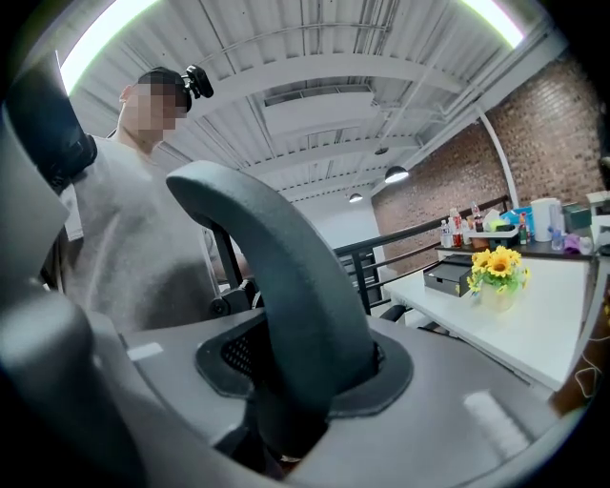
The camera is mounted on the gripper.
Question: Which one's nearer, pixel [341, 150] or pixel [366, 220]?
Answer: pixel [341, 150]

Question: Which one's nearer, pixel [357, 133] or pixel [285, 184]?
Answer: pixel [357, 133]

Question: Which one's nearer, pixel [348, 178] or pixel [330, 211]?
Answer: pixel [348, 178]

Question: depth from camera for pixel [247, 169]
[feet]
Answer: 9.5 ft

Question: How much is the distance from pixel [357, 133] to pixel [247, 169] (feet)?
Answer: 8.3 ft

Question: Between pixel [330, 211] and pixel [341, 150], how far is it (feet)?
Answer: 10.3 ft

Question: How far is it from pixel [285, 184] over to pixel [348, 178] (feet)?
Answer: 7.2 ft

